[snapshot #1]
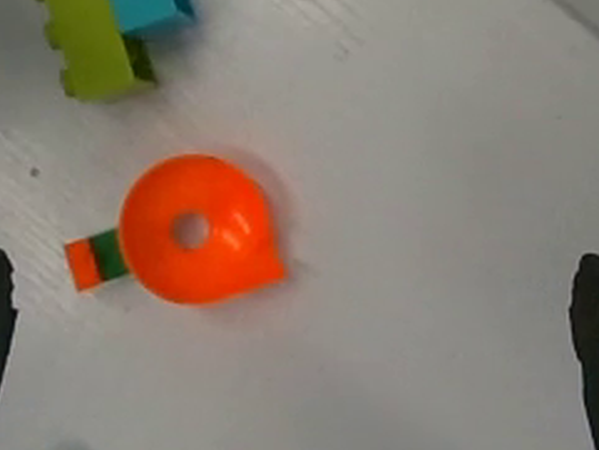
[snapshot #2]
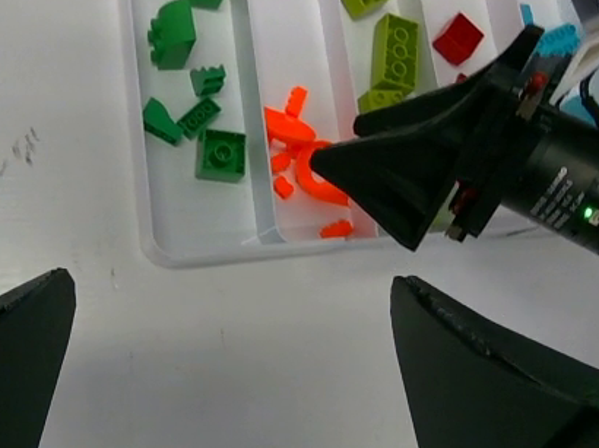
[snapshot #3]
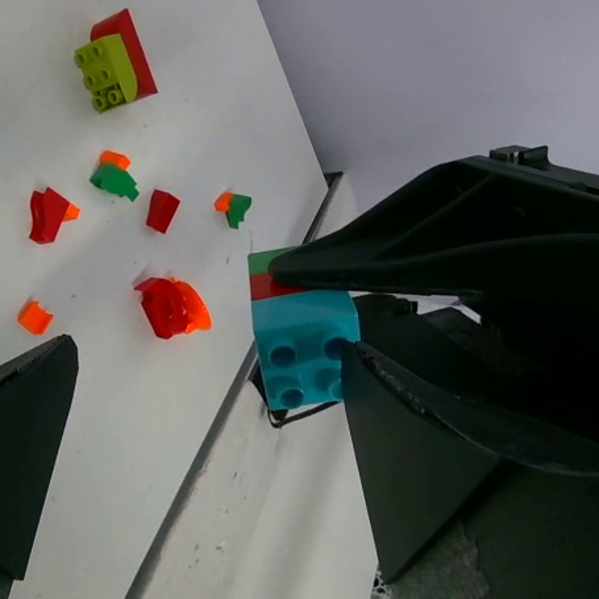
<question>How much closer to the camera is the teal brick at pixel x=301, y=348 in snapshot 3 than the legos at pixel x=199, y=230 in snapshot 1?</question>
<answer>165 mm</answer>
